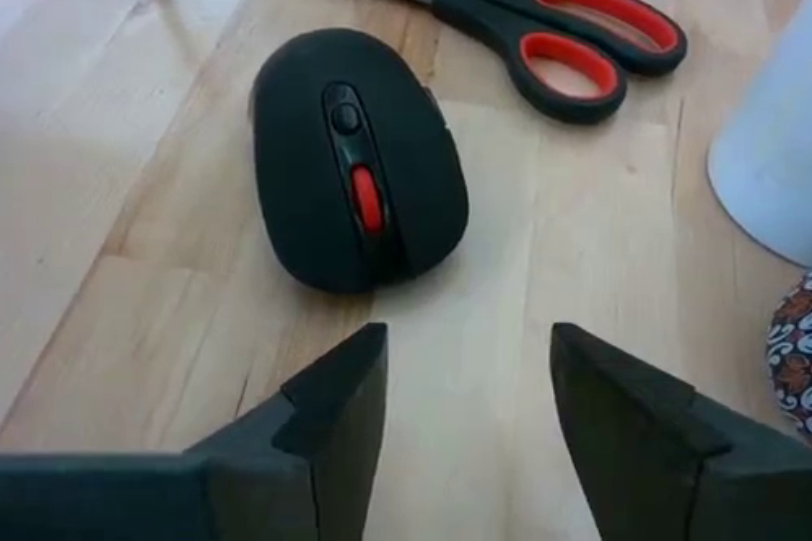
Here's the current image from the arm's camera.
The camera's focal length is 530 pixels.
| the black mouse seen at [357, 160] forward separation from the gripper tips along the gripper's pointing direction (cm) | 5.2 |
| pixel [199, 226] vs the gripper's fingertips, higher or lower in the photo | higher |
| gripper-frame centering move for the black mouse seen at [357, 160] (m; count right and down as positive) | [-0.028, -0.029] |
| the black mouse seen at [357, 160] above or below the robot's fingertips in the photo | above |
